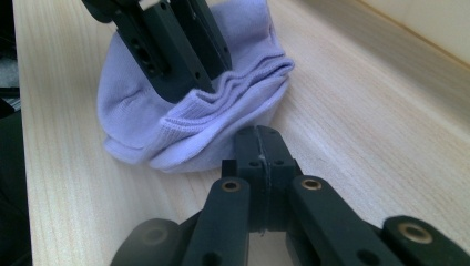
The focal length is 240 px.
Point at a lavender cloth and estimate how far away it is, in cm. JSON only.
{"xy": [165, 134], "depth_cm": 8.8}
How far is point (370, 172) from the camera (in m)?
0.101
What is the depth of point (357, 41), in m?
0.135
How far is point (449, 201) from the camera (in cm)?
9.1
